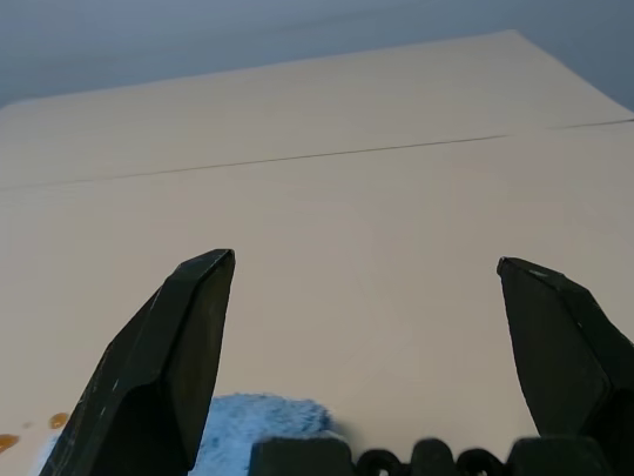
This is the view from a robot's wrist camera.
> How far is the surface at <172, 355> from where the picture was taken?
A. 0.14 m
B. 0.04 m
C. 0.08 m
C
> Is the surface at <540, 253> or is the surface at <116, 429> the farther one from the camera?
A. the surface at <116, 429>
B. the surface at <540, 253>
B
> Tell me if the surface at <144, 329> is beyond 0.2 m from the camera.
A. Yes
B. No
B
